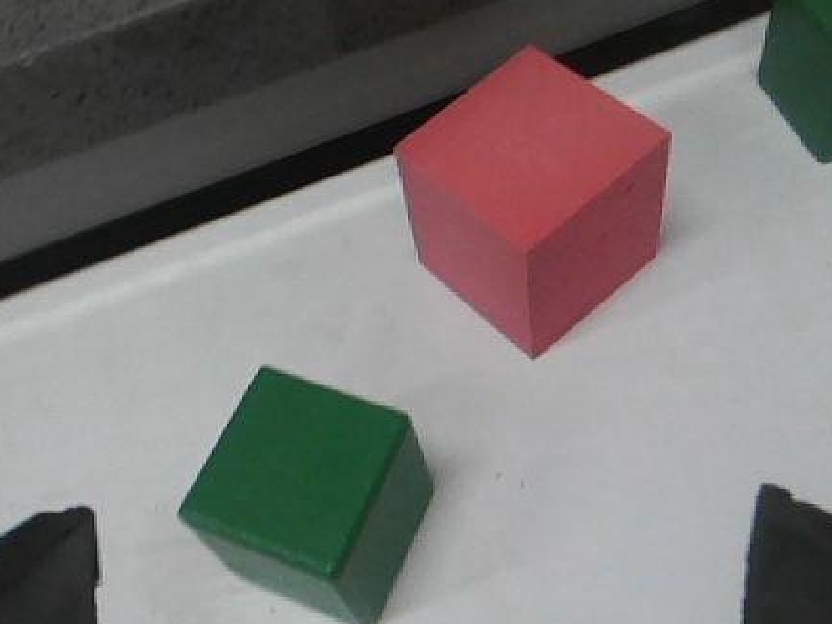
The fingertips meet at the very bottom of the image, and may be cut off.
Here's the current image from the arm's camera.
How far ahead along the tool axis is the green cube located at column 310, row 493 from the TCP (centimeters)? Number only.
12.1
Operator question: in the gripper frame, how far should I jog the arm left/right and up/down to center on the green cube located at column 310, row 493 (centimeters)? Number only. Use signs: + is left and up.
[2.5, -4.9]
